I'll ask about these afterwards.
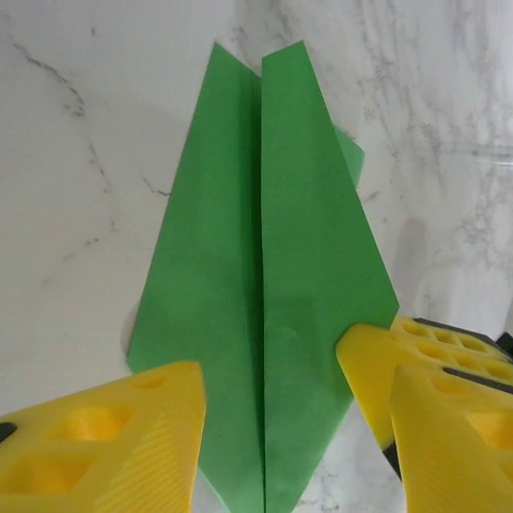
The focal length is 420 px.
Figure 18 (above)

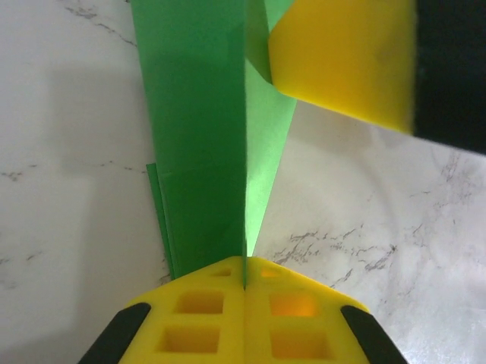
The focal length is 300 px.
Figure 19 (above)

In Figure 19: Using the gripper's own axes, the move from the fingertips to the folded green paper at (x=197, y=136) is 14 millimeters to the left, 40 millimeters up and 15 millimeters forward.
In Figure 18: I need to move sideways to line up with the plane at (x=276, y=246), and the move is 8 millimeters to the left.
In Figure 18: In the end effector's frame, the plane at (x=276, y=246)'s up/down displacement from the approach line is 4 millimeters up.
